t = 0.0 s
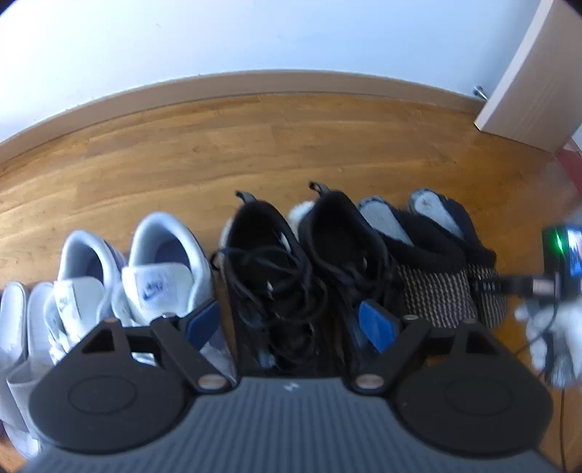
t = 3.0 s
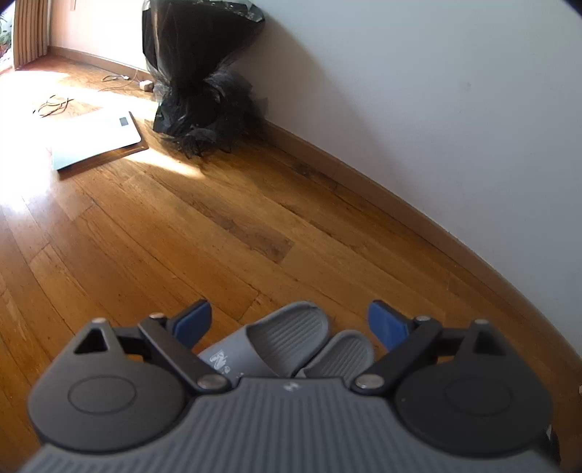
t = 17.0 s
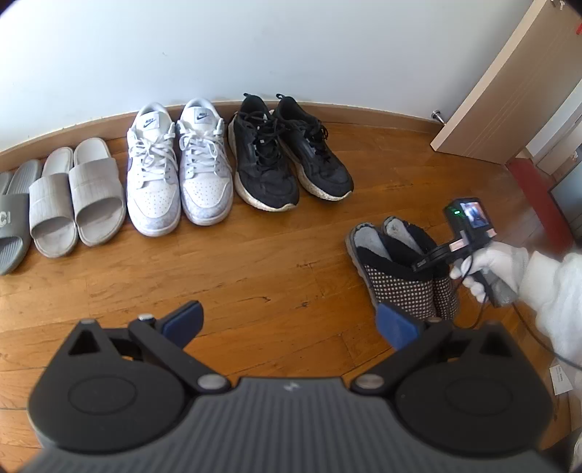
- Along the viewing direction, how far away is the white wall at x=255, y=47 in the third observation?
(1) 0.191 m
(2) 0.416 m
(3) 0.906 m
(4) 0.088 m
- (2) 0.416 m
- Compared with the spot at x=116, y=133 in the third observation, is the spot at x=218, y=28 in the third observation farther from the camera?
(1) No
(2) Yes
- (1) No
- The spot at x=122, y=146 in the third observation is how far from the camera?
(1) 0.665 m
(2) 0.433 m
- (2) 0.433 m
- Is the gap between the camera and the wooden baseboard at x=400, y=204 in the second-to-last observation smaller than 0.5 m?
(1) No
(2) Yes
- (1) No
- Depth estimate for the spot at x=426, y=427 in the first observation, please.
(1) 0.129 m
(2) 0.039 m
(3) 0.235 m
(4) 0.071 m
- (2) 0.039 m
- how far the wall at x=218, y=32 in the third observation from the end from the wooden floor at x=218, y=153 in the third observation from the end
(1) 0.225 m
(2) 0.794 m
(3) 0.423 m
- (1) 0.225 m
